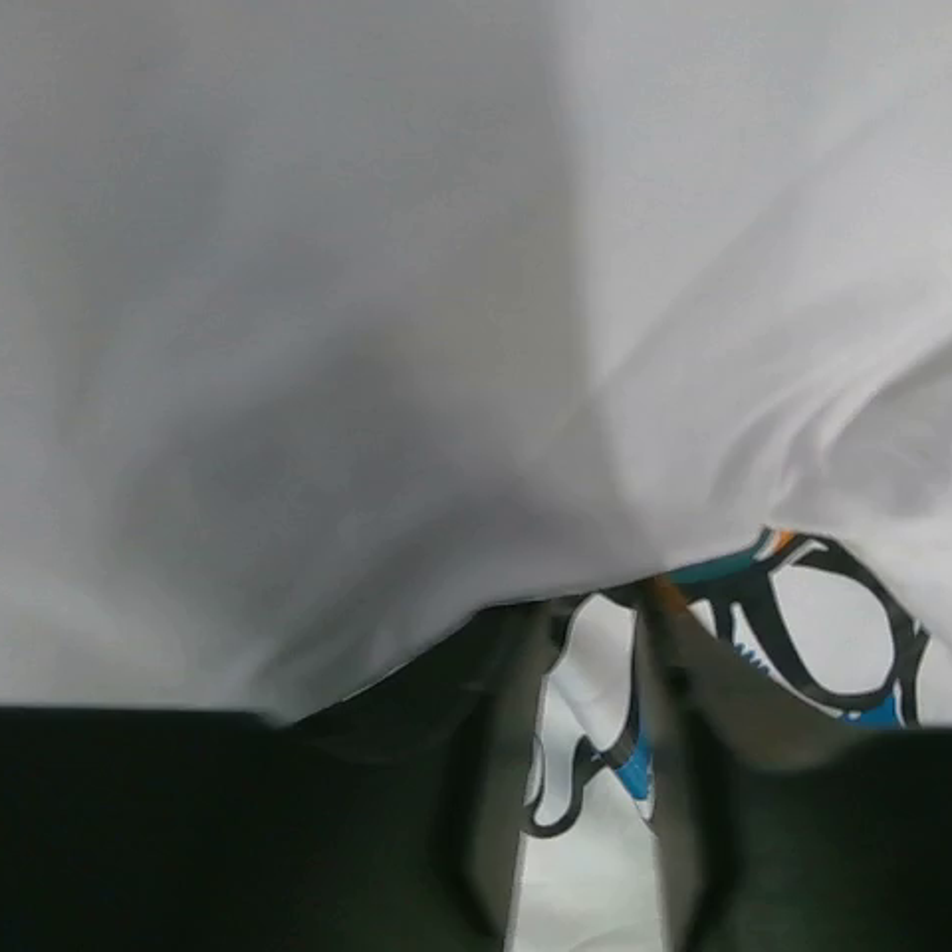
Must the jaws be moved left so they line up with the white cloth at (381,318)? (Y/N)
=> Y
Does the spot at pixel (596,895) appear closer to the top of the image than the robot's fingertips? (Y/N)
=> N.
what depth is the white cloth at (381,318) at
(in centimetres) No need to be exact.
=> About 10 centimeters.
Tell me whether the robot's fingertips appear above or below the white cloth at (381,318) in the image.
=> Below.
